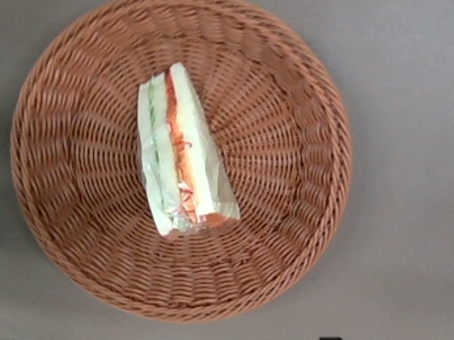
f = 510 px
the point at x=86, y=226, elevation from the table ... 0.9 inches
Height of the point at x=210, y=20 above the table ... 1.5 inches
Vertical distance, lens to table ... 18.8 inches
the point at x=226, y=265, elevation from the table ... 0.8 inches
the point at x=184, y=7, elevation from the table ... 1.9 inches
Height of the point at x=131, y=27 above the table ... 1.2 inches
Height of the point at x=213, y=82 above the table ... 0.7 inches
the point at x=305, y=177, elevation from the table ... 0.8 inches
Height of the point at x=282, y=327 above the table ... 0.0 inches
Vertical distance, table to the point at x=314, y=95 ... 2.1 inches
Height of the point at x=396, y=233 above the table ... 0.0 inches
